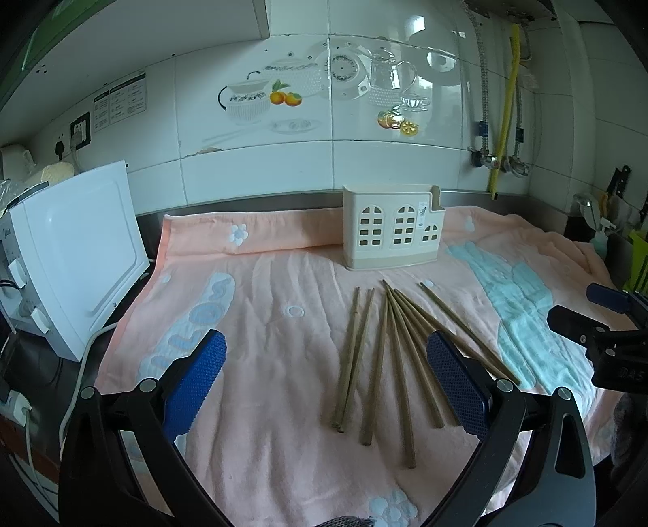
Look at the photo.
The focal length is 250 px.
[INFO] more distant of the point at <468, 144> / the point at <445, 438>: the point at <468, 144>
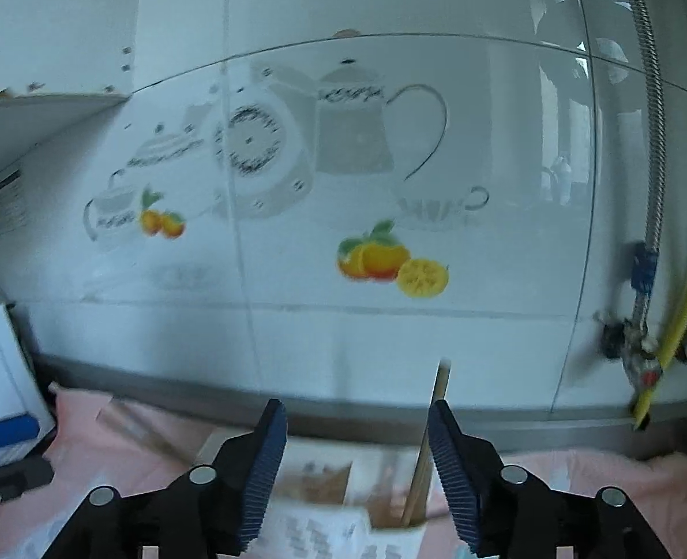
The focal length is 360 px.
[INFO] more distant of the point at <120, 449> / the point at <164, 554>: the point at <120, 449>
